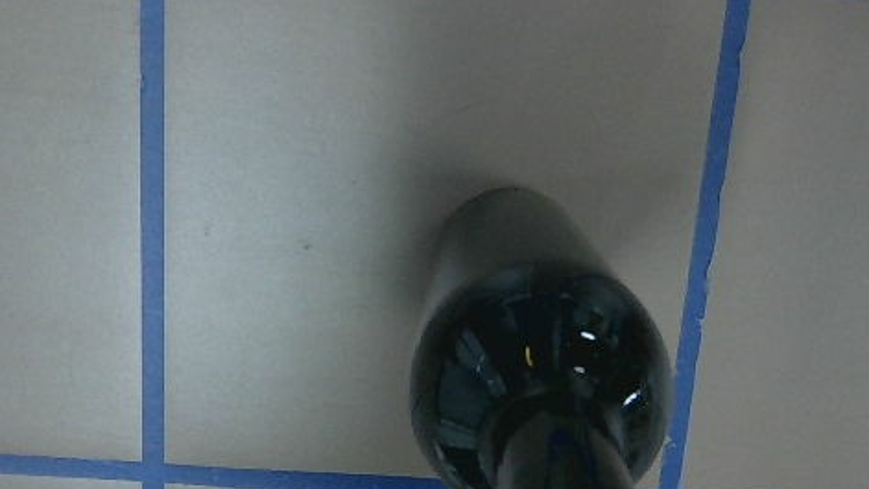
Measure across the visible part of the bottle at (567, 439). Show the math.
True span: about 6.5 cm
Edges: (420, 444), (664, 436)
Apparent span = sqrt((664 - 420)^2 + (444 - 436)^2) = 244 px
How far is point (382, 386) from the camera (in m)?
0.390
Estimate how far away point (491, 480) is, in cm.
20.1
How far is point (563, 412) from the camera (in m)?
0.192
